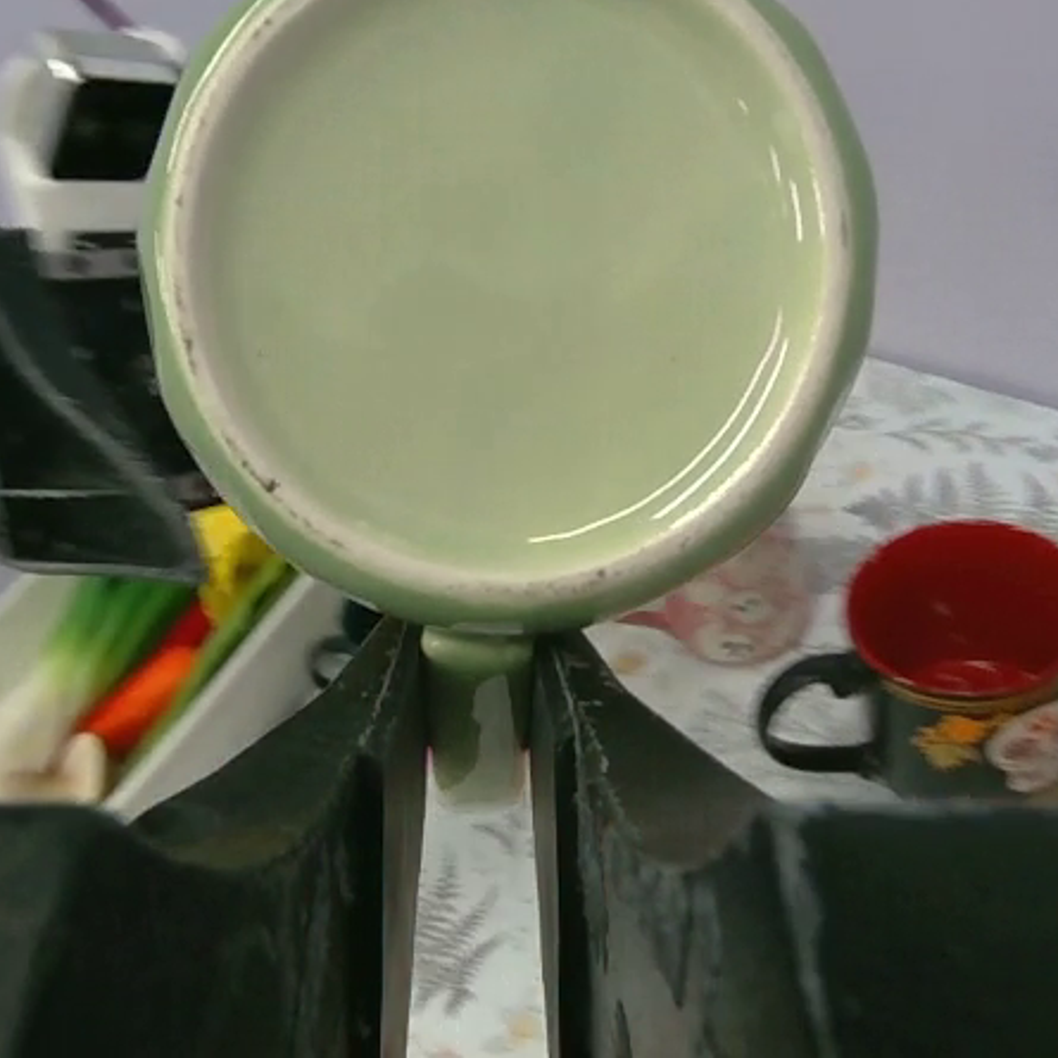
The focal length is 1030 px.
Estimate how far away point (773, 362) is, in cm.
10.6
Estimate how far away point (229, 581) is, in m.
0.736
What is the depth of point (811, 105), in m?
0.102
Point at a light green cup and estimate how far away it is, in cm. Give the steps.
Location: (507, 238)
Opposite edges: (224, 26), (755, 534)
Size in the image = √((755 − 224)² + (534 − 26)²) = 735 px
Physical size ≈ 7.4 cm
Distance = focal length × physical size / size in the image = 1030 × 7.4 / 735 = 10.4 cm
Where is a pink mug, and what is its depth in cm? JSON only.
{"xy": [738, 612], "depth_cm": 57.2}
